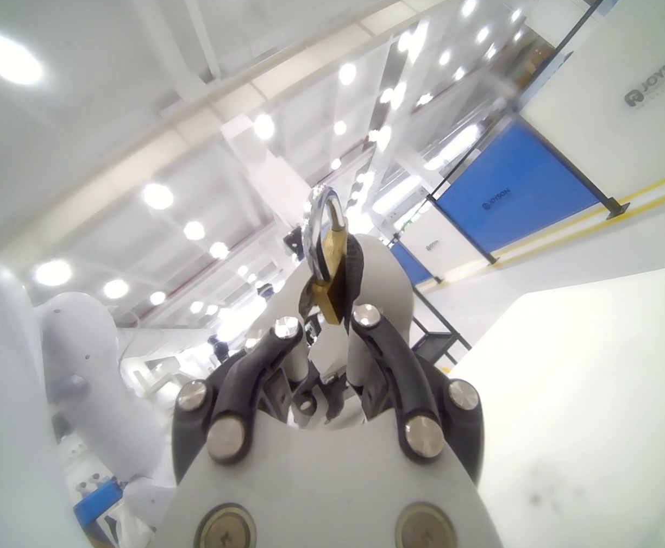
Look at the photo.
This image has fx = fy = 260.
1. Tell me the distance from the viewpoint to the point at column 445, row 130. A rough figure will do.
Looks like 663 cm.
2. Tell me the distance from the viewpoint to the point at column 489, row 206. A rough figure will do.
Looks like 256 cm.
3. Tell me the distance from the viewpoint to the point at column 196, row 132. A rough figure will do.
Looks like 276 cm.
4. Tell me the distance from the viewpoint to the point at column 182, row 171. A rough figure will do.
Looks like 343 cm.
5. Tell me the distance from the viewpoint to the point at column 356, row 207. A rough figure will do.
Looks like 688 cm.
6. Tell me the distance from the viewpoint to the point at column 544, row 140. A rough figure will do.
Looks like 183 cm.
